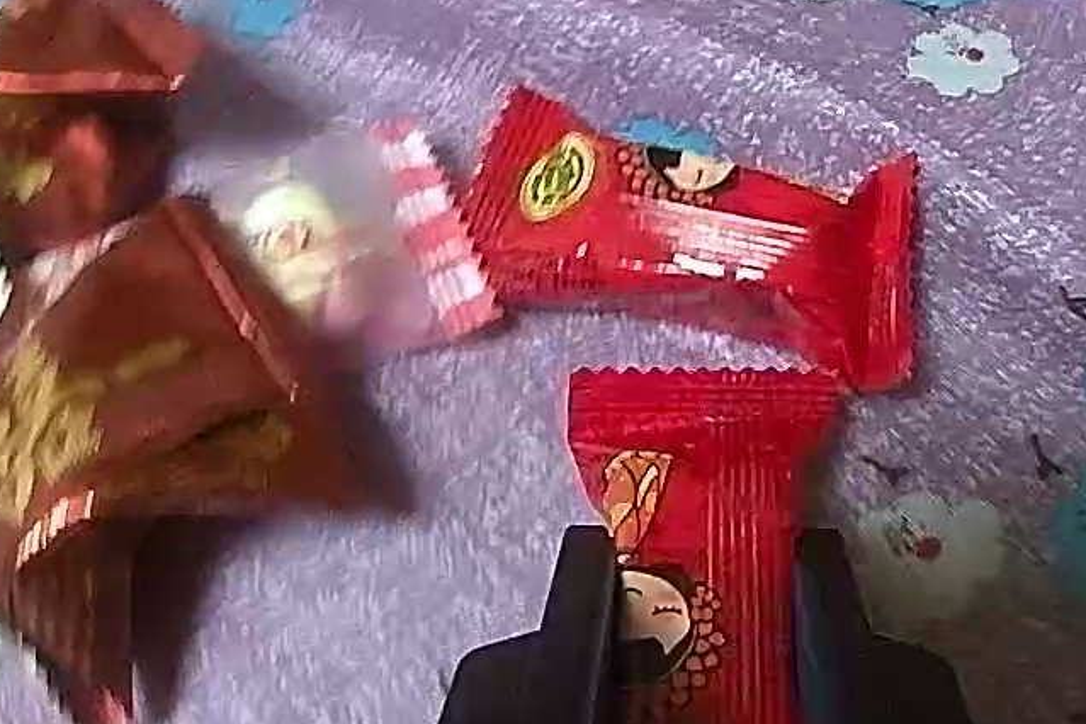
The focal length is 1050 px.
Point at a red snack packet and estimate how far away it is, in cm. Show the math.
Position in the image: (571, 213)
Endpoints: (464, 198), (911, 279)
Size in the image = √((911 − 464)² + (279 − 198)²) = 454 px
Actual size ≈ 6.7 cm
Depth = focal length × actual size ÷ size in the image = 1050 × 6.7 ÷ 454 = 15.5 cm
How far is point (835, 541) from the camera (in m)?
0.116
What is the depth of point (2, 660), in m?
0.124
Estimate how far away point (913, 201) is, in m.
0.146
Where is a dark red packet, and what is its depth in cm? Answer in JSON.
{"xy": [165, 390], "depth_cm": 11.9}
